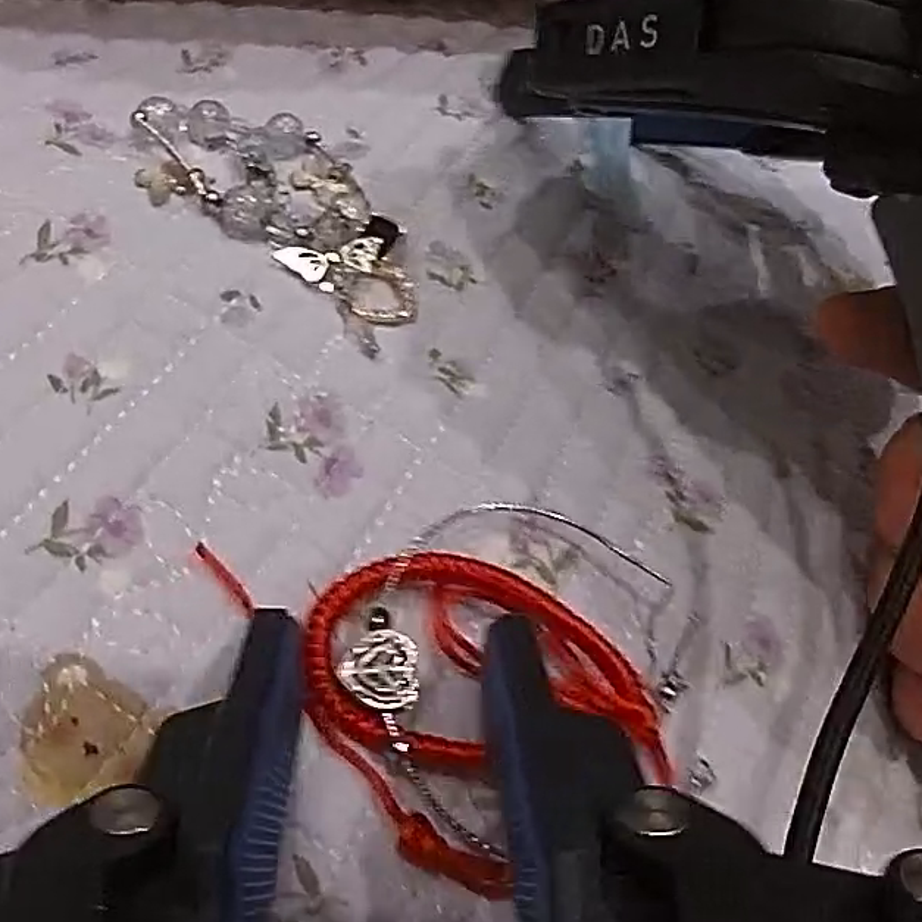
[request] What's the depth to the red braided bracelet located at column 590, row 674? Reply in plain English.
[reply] 5.3 inches, roughly.
